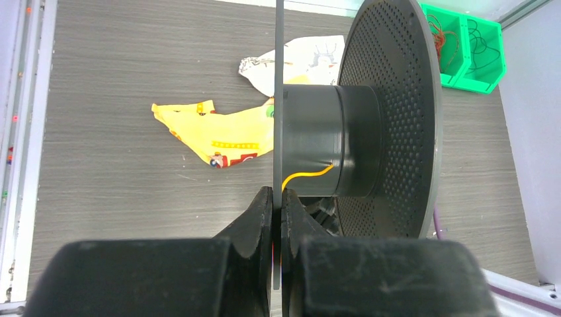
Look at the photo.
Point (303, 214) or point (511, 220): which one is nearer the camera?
point (303, 214)

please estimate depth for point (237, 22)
~25.7 in

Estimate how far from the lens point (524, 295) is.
~13.7 in

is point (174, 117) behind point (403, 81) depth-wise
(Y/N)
Y

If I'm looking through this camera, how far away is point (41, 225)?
~19.2 in

